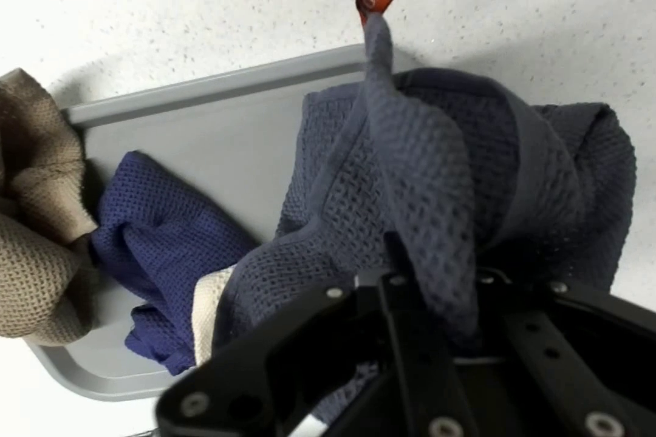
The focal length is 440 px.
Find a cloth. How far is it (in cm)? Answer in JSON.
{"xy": [19, 275], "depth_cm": 31.1}
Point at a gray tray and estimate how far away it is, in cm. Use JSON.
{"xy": [213, 125], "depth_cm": 33.9}
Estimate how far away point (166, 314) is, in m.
0.385
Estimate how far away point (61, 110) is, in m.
0.318
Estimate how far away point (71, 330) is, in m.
0.395
